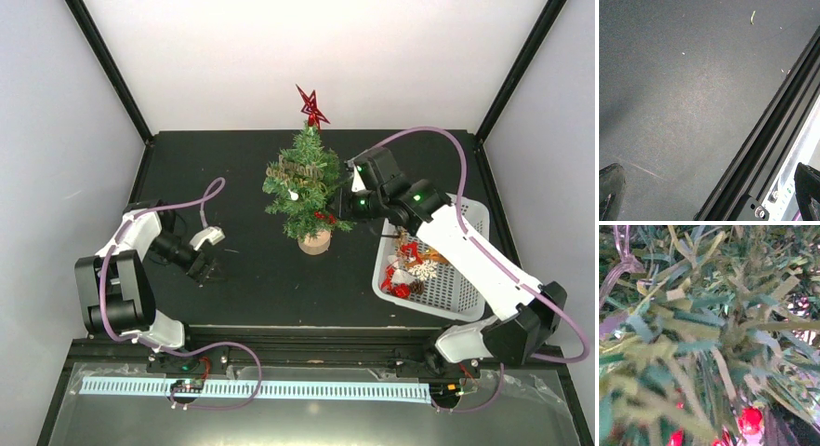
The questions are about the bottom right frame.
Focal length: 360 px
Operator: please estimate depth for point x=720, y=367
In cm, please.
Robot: 7.0 cm
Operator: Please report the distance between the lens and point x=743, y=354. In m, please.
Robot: 0.075 m
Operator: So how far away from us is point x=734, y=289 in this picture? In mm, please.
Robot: 82 mm
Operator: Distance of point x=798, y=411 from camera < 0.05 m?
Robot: no
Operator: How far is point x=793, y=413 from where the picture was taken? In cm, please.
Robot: 8.3 cm
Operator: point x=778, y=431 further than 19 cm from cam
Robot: no
